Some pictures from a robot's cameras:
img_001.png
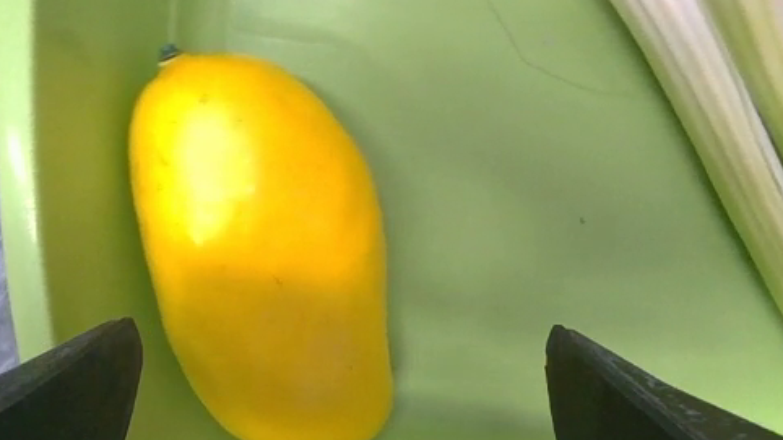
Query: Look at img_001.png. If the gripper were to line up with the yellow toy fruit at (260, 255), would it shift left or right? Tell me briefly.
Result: I'd say left.
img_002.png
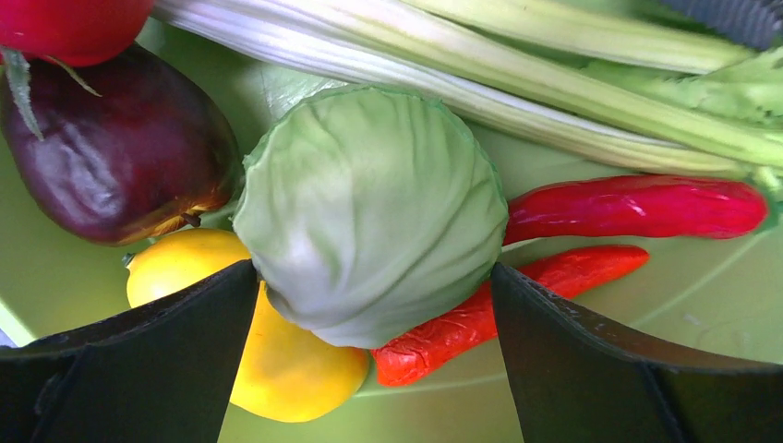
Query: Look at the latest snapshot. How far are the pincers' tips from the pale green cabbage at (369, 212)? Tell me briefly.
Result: Approximately 4.1 cm.
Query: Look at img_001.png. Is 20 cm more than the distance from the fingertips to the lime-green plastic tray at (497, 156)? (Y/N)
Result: Y
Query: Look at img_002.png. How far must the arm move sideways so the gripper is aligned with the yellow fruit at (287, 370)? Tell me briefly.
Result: Probably 3.8 cm to the left.
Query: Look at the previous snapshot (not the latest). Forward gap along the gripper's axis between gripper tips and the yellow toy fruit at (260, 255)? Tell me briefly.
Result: 2.4 cm or so.
